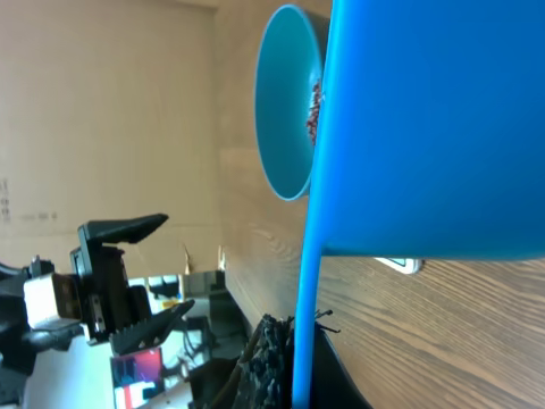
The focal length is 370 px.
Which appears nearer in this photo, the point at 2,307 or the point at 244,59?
the point at 2,307

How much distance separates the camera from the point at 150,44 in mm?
960

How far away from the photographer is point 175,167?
107.4 cm

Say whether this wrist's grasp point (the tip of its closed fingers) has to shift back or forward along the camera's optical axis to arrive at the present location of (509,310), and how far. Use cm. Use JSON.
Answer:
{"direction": "forward", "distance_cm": 14.2}

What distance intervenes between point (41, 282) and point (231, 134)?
26.91 inches

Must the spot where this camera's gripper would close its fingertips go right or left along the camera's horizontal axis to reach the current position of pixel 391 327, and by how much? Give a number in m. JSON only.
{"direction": "right", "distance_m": 0.114}

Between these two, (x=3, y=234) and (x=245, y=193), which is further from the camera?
(x=3, y=234)

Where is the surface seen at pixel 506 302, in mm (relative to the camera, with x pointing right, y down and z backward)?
(160, 67, -238)

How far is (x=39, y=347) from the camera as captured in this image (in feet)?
1.35

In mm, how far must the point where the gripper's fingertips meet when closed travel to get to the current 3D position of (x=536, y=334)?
209

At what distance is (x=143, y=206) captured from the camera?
106.3cm

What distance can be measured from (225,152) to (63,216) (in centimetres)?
45.3

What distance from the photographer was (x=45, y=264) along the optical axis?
0.34 m

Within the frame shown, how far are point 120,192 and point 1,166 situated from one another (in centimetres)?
26.7

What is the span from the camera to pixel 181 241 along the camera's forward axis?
3.743ft

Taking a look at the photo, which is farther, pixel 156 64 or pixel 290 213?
pixel 156 64

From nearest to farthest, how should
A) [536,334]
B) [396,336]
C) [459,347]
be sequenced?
[536,334] < [459,347] < [396,336]

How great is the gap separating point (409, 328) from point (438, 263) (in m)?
0.08

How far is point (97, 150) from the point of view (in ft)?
3.23

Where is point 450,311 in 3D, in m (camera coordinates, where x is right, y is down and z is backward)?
(0.144, 0.087, -0.288)

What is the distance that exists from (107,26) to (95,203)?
448 millimetres

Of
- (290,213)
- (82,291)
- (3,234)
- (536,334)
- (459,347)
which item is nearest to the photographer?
(536,334)

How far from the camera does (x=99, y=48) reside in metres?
0.92

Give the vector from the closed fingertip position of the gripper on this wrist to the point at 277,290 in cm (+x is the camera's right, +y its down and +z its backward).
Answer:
(0.4, 12.9, -60.8)

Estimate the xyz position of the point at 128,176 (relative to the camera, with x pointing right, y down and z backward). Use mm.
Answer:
(-388, -76, -1033)

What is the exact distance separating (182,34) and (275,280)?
695mm

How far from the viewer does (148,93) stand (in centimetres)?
99.0
